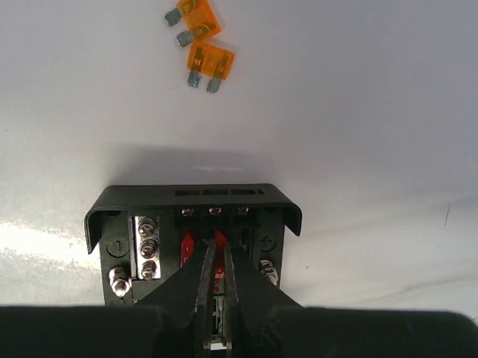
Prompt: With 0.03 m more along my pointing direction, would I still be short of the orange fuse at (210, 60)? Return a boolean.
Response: True

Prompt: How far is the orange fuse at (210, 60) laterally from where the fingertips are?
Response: Left 0.001 m

